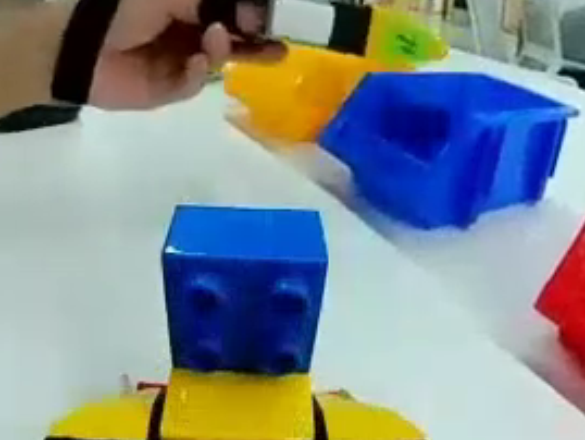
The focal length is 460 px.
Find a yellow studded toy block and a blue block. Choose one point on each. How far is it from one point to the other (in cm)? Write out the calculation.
Yellow studded toy block: pixel (235, 428), depth ≈ 8.4 cm
Blue block: pixel (240, 269), depth ≈ 8.5 cm
Difference across the image ≈ 3.4 cm
Depth difference = 8.5 - 8.4 = 0.1 cm
Distance = sqrt(difference across the image^2 + depth difference^2) = sqrt(3.4^2 + 0.1^2) = 3.4 cm
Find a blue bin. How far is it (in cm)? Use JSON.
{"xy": [438, 170], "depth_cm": 25.5}
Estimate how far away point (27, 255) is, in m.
0.242
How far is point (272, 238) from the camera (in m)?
0.090
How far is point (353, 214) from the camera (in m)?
0.296
